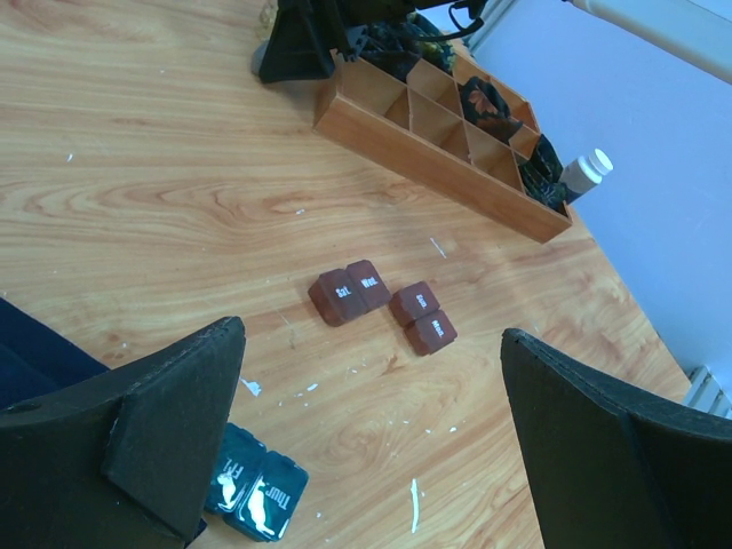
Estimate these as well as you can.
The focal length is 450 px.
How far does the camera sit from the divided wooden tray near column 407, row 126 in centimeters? 46.4 centimetres
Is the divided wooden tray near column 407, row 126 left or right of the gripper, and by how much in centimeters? 2.9 centimetres right
